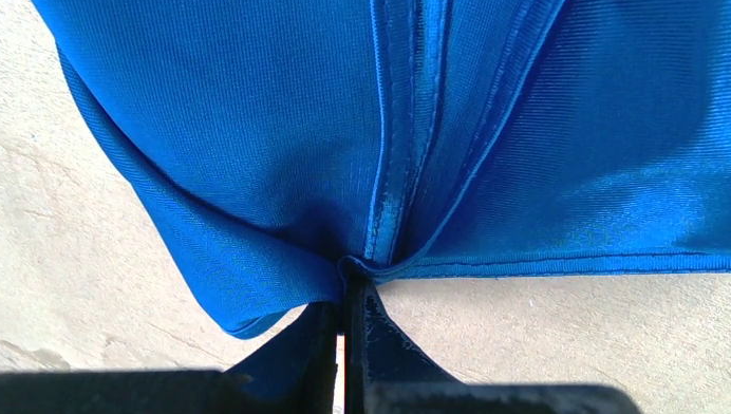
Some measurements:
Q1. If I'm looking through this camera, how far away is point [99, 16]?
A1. Point [99, 16] has a depth from the camera of 3.8 inches.

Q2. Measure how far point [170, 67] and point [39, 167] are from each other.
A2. The actual distance between point [170, 67] and point [39, 167] is close to 3.1 inches.

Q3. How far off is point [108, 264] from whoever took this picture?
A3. From the lens, point [108, 264] is about 6.8 inches away.

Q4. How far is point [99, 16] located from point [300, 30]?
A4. Point [99, 16] and point [300, 30] are 1.7 inches apart.

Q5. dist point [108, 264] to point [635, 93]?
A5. A string stretched from point [108, 264] to point [635, 93] would measure 7.1 inches.

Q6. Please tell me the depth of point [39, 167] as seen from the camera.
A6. The distance between the lens and point [39, 167] is 5.8 inches.

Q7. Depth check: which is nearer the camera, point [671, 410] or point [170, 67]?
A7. Of point [671, 410] and point [170, 67], the lower depth value goes to point [170, 67].

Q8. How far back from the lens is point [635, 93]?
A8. Along the camera's viewing axis, point [635, 93] is 3.8 inches out.

